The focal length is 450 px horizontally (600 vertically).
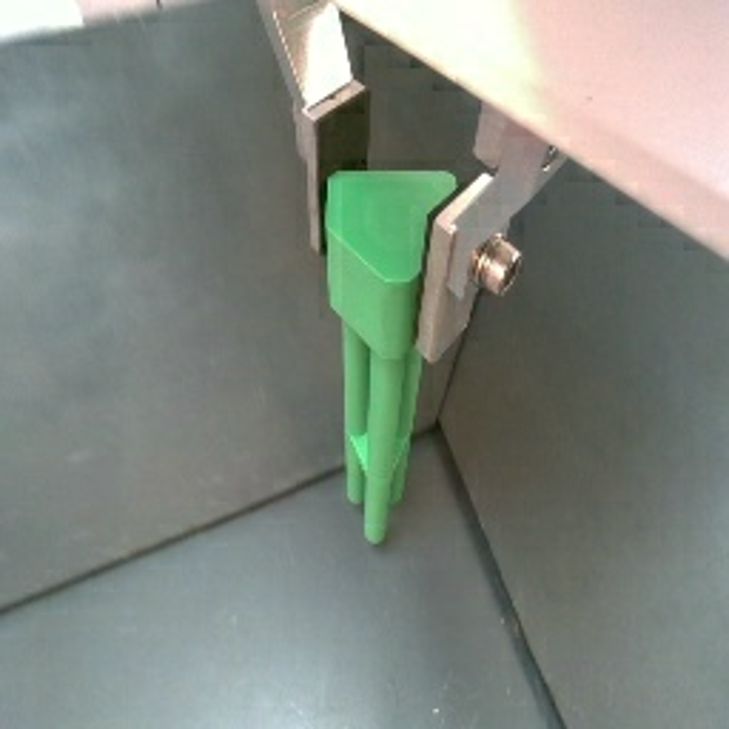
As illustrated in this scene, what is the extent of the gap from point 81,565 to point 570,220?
0.313 meters

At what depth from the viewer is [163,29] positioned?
226 millimetres

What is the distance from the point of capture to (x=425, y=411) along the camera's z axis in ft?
0.940

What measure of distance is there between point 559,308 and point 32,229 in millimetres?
279

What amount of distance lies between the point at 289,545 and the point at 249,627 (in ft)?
0.130

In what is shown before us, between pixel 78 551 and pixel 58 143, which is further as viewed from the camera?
pixel 78 551

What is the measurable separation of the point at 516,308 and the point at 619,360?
0.200 feet

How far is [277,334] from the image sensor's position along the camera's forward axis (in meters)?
0.257

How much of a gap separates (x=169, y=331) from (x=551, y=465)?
212mm

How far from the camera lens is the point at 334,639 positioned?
9.42 inches

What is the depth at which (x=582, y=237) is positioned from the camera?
0.245 m

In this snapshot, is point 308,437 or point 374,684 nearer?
point 374,684

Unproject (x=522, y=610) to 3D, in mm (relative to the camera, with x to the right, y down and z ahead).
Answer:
(87, 95, 231)

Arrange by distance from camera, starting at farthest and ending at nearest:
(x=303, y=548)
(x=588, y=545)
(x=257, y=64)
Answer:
(x=303, y=548)
(x=257, y=64)
(x=588, y=545)

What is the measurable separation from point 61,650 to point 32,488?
0.068 metres

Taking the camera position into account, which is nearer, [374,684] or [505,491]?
[374,684]

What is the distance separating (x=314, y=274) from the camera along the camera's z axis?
0.258m

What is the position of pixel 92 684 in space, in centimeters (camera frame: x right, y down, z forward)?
(-13.8, 12.5, 23.1)

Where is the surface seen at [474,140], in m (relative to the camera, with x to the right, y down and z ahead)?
(0.070, -0.100, 0.261)

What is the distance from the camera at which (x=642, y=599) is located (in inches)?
7.77

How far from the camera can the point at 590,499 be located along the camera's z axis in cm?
21.9

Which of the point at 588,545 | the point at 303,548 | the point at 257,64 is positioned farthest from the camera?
the point at 303,548

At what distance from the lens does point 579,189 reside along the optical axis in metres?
0.250
